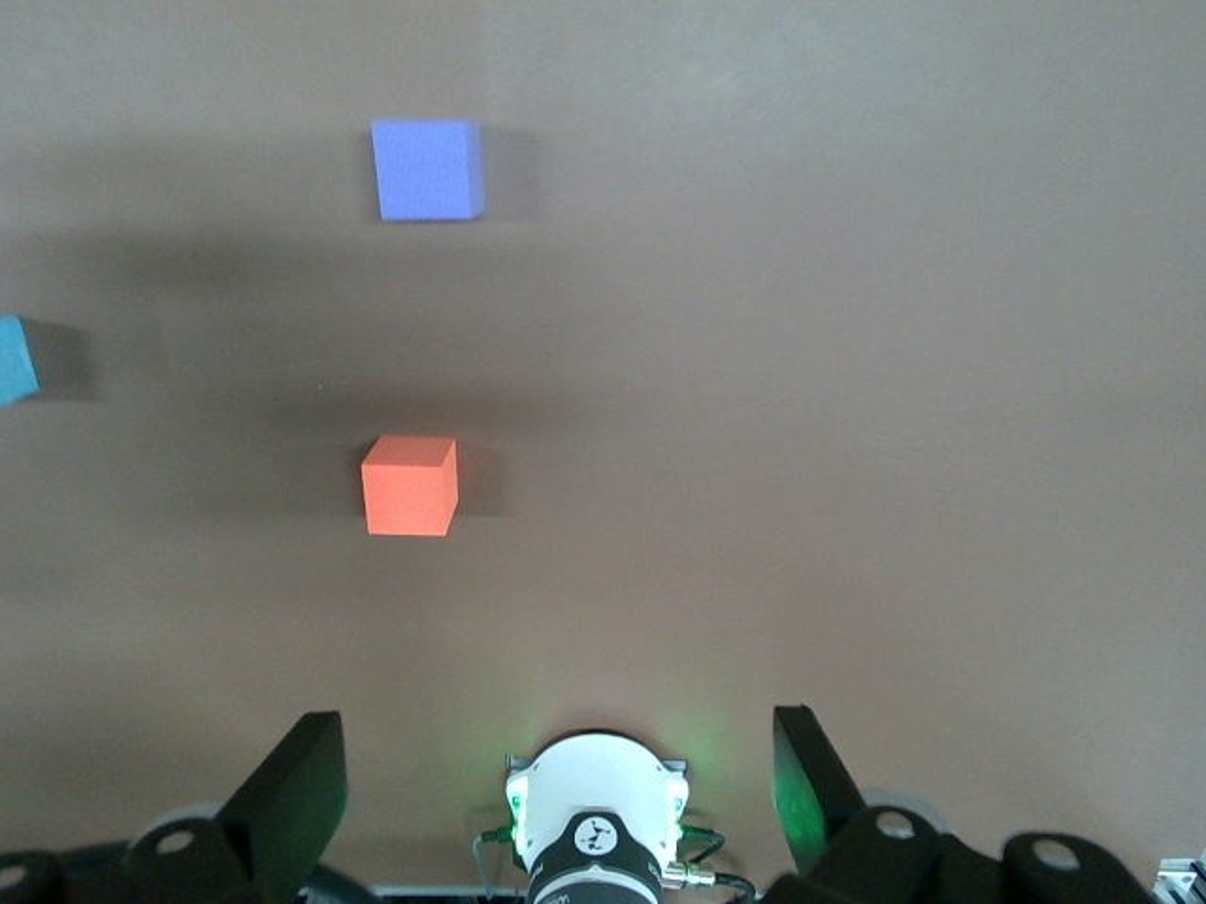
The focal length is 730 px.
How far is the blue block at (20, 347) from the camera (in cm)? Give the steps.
True size ≈ 6.3 cm
Endpoints: (20, 319), (20, 400)
Size in the image = 400 - 319 = 81 px
Distance from the camera = focal length * true size / size in the image = 730 * 6.3 / 81 = 56.8 cm
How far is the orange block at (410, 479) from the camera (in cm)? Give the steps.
True size ≈ 8.2 cm
Endpoints: (410, 435), (410, 535)
Size in the image = 535 - 435 = 100 px
Distance from the camera = focal length * true size / size in the image = 730 * 8.2 / 100 = 59.9 cm
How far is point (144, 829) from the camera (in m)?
0.791
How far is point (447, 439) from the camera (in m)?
0.601
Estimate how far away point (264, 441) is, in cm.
60.6
